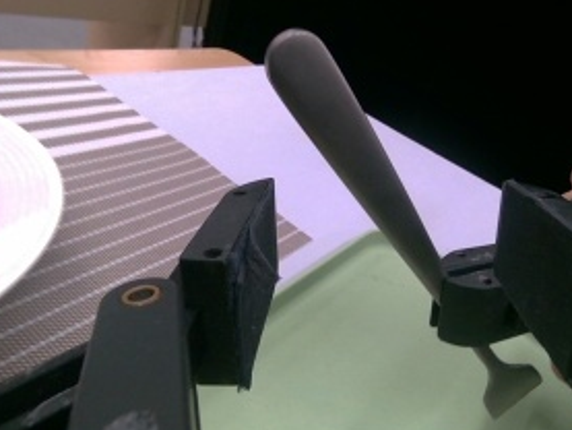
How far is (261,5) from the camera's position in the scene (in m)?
1.413

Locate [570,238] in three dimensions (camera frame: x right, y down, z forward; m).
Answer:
(0.049, 0.004, 0.071)

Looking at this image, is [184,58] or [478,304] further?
[184,58]

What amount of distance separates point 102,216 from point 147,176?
53 mm

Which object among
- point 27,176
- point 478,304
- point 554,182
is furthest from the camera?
point 554,182

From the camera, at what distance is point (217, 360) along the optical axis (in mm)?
76

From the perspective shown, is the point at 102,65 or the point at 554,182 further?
the point at 554,182

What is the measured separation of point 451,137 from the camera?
107.3cm

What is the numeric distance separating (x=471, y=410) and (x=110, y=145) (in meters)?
0.292

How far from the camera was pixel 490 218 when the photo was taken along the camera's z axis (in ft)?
1.380

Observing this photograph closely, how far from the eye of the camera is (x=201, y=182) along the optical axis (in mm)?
332

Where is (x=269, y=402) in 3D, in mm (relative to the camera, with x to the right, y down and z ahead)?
(-7, 82, 201)

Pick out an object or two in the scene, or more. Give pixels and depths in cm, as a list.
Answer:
- handle (343, 141): 9.5 cm

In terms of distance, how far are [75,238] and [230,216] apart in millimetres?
197

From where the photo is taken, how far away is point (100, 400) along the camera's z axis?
0.175 feet

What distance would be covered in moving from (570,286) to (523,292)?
0.052 ft

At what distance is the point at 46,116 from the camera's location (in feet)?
1.139

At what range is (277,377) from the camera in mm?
212
